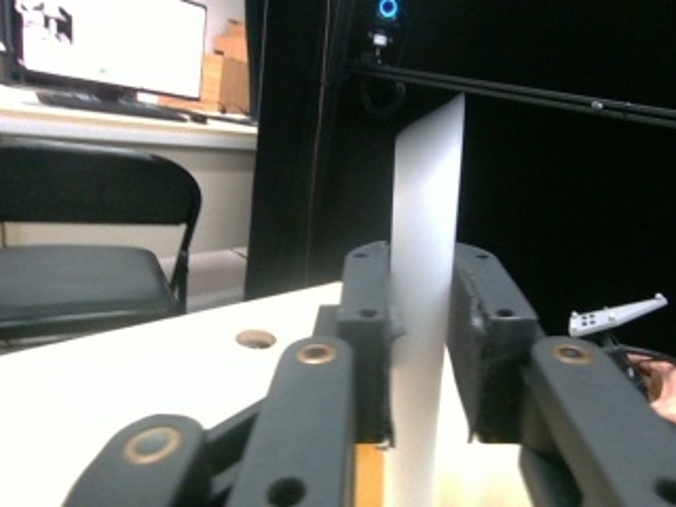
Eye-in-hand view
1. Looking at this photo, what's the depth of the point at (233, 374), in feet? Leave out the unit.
1.6
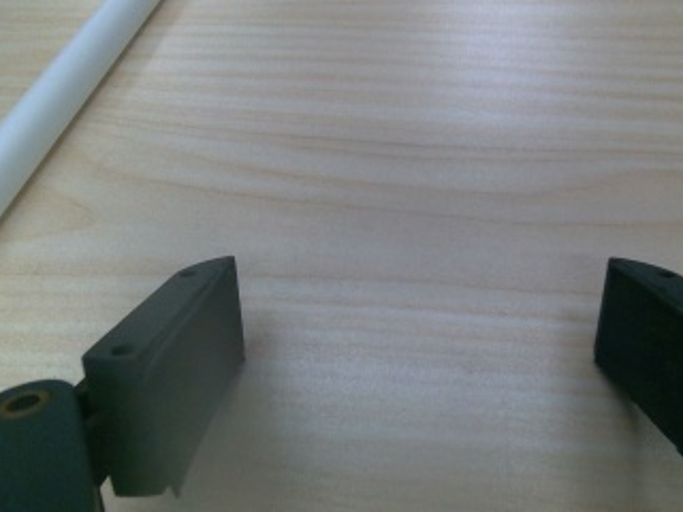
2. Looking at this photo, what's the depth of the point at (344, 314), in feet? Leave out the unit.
0.4
